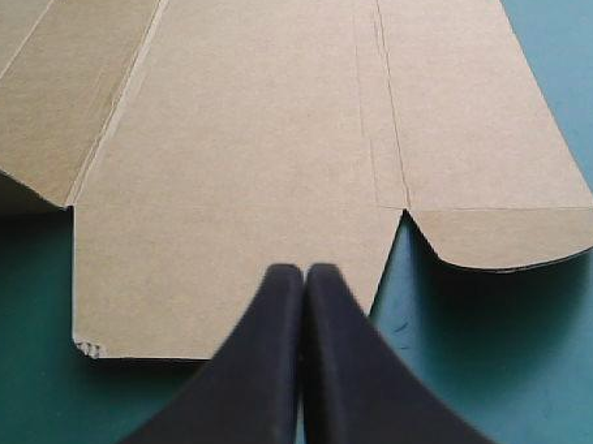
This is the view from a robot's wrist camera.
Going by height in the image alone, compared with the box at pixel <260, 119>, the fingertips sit lower.
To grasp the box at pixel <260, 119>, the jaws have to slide left.
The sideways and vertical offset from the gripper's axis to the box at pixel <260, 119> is 3 centimetres left and 6 centimetres down.
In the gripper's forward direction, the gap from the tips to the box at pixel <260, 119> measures 30 centimetres.
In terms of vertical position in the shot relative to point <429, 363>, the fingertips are further up.
